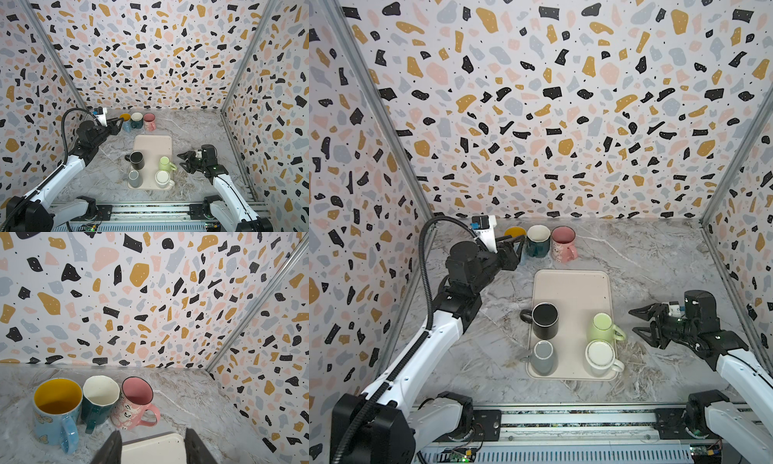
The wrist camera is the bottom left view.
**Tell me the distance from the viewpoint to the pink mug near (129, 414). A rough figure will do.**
about 36 cm

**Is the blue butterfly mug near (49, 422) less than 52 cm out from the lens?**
yes

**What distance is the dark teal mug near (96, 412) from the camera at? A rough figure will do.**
about 31 cm

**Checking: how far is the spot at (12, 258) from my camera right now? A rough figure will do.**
about 32 cm

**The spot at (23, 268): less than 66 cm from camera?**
yes

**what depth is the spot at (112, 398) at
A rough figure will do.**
about 37 cm

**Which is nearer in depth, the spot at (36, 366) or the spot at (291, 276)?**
the spot at (36, 366)

